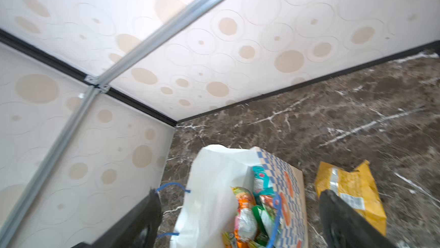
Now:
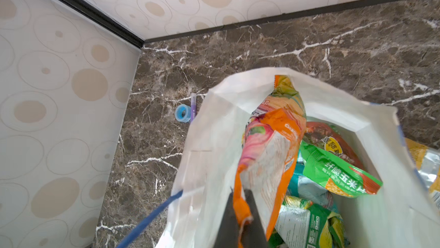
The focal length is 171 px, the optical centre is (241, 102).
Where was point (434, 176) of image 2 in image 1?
[337, 184]
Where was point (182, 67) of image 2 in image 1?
[201, 136]
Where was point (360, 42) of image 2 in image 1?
[304, 107]
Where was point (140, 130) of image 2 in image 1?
[172, 186]
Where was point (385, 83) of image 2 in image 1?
[320, 131]
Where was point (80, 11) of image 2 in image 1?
[142, 110]
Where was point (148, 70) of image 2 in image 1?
[179, 141]
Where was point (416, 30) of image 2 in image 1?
[332, 97]
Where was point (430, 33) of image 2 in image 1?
[340, 98]
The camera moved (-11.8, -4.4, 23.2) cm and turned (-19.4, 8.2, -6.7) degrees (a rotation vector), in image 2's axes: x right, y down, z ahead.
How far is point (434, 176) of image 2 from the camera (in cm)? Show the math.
Same point in image 1: (337, 184)
Lens distortion: small, but non-square pixels can throw off triangulation
Estimated depth ≈ 24.0 cm
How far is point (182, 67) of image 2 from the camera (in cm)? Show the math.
Same point in image 1: (201, 136)
Lens distortion: small
Without the rotation = (201, 136) rotated by (19.4, -8.2, 6.7) degrees = (174, 71)
Disparity in x = 174 − 182 = -8 px, too small to triangulate
Estimated depth ≈ 57.6 cm
